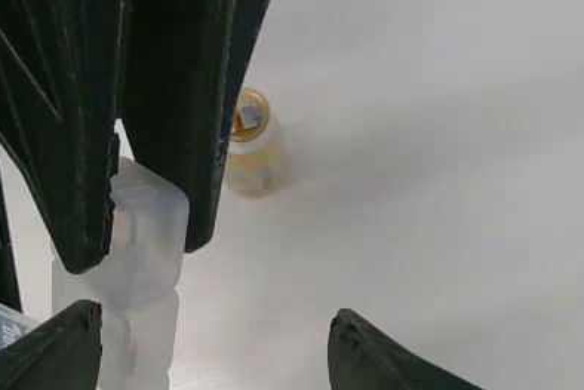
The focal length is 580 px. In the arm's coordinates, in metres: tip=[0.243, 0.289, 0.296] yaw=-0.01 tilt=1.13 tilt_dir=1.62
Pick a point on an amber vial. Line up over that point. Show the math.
Amber vial: pixel (255, 174)
Spot straight below the gripper: (263, 372)
Gap right in the picture ≈ -0.001 m
Gap up in the picture ≈ 0.129 m
Picture right, in the arm's axes = (cos(yaw), sin(yaw)) = (cos(-0.01), sin(-0.01)) = (1.000, -0.010)
Picture up, in the arm's axes = (-sin(yaw), cos(yaw)) = (0.010, 1.000)
Move = gap right × picture right + gap up × picture up = -0.001 × (1.000, -0.010) + 0.129 × (0.010, 1.000) = (0.000, 0.129) m
Target = tip + move = (0.243, 0.289) + (0.000, 0.129) = (0.243, 0.418) m
Distance to move = √(0.000² + 0.129²) = 0.129 m
Lined up to begin with (within 0.02 m)? 0.129 ≥ 0.02, so no
